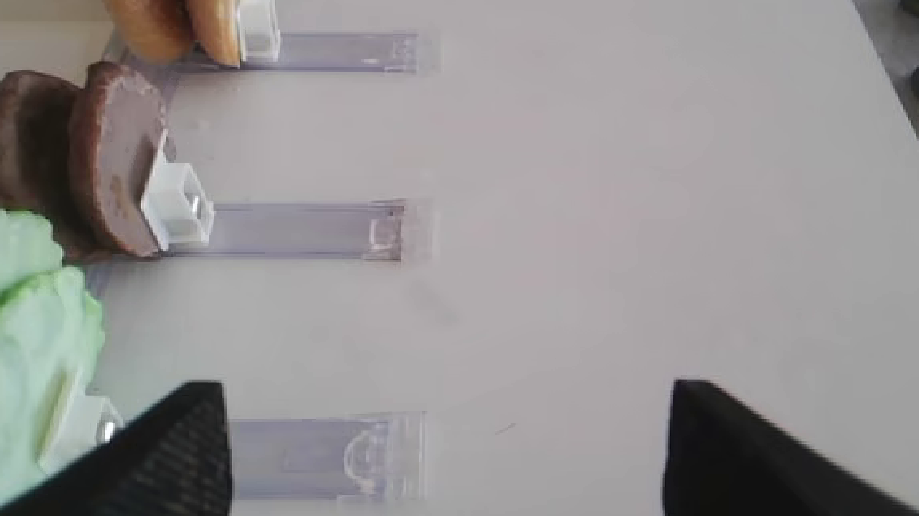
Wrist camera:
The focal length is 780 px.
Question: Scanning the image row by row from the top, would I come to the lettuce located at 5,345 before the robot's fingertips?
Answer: yes

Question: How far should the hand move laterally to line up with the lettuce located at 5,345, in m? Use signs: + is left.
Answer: 0.124

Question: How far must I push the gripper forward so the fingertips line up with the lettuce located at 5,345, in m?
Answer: 0.096

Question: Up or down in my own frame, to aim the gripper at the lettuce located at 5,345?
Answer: down

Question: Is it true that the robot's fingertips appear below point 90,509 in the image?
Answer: no

